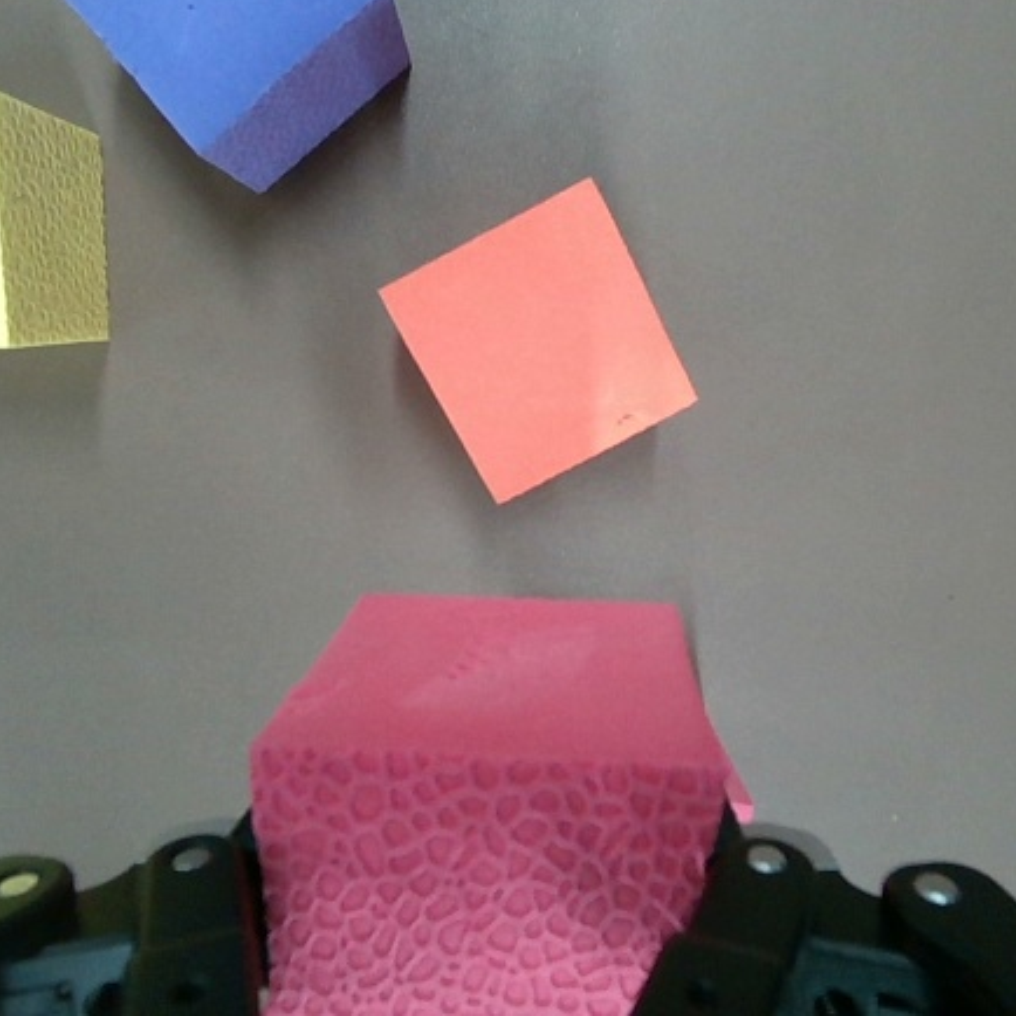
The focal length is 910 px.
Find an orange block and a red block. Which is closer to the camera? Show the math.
Orange block: pixel (539, 342), depth ≈ 22.7 cm
Red block: pixel (488, 783), depth ≈ 11.2 cm
Compare the depths: 11.2 < 22.7
Closer to the camera: red block
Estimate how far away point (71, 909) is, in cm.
10.9
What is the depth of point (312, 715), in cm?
12.2
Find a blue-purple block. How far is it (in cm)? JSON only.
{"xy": [237, 3], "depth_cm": 21.0}
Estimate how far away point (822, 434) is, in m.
0.298
